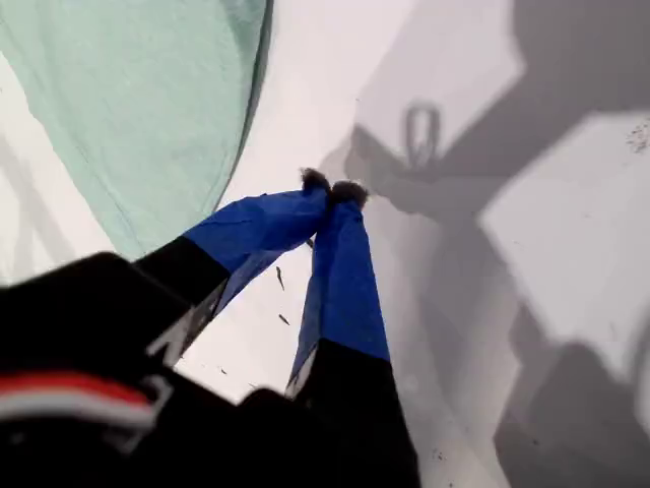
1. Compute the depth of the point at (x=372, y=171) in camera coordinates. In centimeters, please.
That's 15.1 cm.
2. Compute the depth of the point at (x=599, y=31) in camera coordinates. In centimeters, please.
That's 10.1 cm.
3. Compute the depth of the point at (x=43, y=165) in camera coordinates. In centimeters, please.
That's 35.6 cm.
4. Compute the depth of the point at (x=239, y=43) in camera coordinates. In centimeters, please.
That's 16.3 cm.
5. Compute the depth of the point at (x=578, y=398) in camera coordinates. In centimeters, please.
That's 13.6 cm.
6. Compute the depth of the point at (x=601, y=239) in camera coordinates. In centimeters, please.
That's 11.6 cm.
